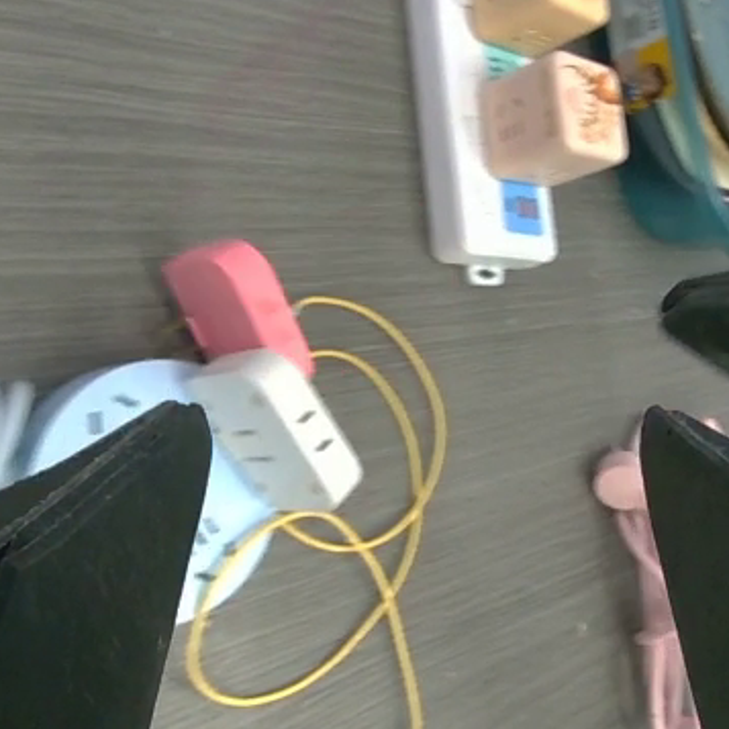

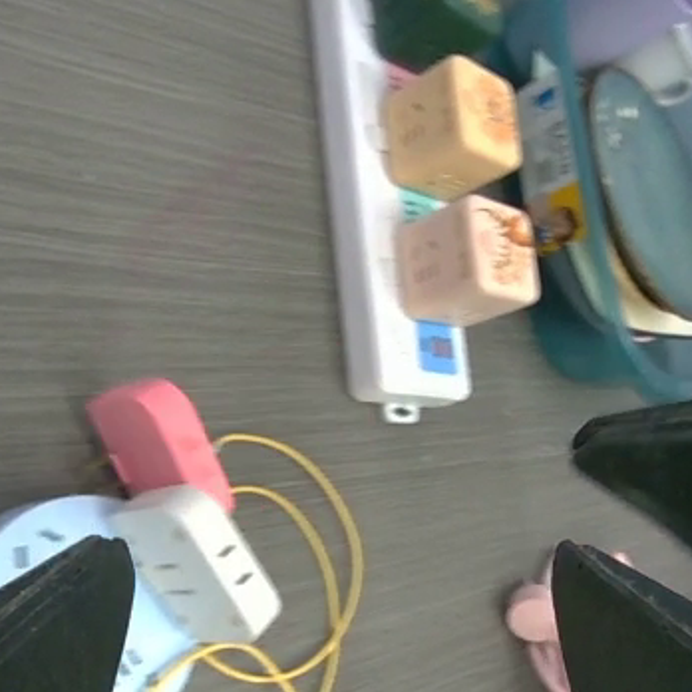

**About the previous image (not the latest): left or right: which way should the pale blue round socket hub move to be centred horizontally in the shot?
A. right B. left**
A

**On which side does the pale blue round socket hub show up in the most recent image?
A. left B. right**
A

